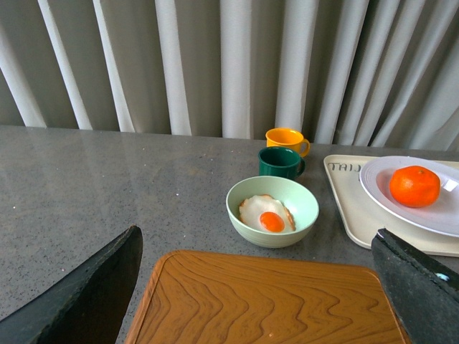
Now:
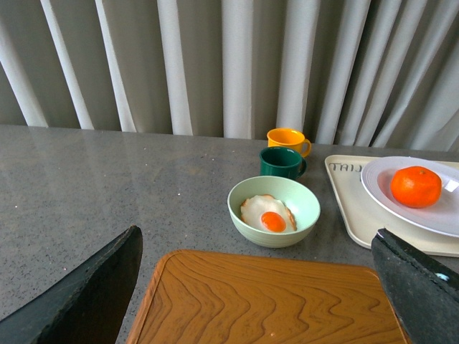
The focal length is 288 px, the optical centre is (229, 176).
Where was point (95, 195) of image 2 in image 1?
[93, 195]
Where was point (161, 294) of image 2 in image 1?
[159, 294]
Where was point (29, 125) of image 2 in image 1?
[27, 125]
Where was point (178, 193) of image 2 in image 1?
[177, 194]
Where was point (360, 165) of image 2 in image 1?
[359, 165]
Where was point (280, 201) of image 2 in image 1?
[278, 201]
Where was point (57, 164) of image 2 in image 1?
[55, 165]
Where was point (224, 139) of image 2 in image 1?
[222, 139]
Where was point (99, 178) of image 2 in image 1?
[97, 179]
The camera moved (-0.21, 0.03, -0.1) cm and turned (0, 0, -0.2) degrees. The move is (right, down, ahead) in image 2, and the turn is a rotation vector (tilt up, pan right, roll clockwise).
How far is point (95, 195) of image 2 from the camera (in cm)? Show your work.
Same point in image 1: (93, 195)
Lens distortion: small
Without the rotation = (93, 195) rotated by (0, 0, 0.2) degrees = (93, 195)
Parallax in x = 93 − 95 = -2 px, too small to triangulate
Depth by eye ≈ 50.5 cm
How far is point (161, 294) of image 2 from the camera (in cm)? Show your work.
Same point in image 1: (159, 294)
Lens distortion: small
Without the rotation = (159, 294) rotated by (0, 0, 0.2) degrees = (159, 294)
Parallax in x = 159 − 161 = -2 px, too small to triangulate
Depth by eye ≈ 32.4 cm
